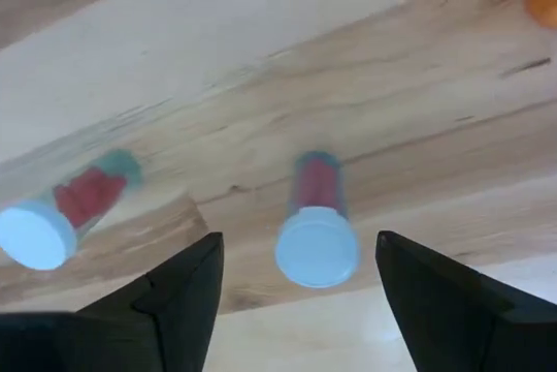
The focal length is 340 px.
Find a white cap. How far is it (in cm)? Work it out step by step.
Position in the image: (33, 228)
Edges: (9, 208), (63, 262)
Span in pixels = sqrt((63 - 9)^2 + (262 - 208)^2) = 76 px
Real span: about 2.5 cm
Distance from the camera = focal length * real span / span in pixels = 340 * 2.5 / 76 = 11.2 cm
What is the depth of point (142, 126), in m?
0.156
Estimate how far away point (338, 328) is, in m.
0.200
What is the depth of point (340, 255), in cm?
10.0
